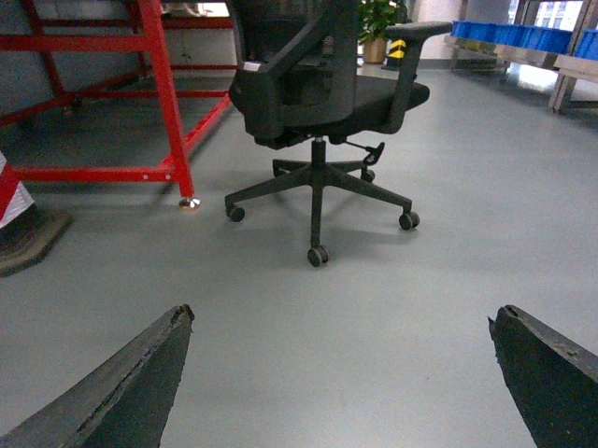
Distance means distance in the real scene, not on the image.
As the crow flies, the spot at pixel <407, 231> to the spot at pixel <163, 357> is 1203 mm.
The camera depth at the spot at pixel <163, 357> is 86 mm.
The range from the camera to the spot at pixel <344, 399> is 722 mm.
